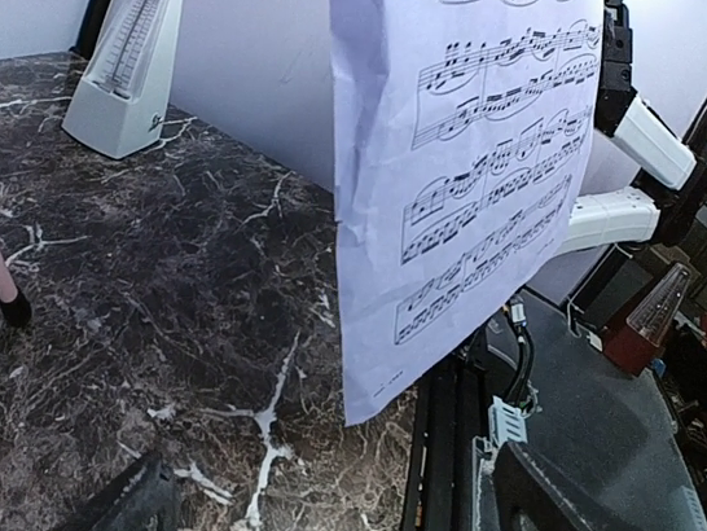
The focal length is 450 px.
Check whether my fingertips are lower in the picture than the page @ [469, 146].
Yes

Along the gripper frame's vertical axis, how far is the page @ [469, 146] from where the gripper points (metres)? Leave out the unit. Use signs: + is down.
-0.057

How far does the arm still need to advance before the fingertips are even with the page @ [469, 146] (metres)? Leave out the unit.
0.083

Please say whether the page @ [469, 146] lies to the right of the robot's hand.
Yes

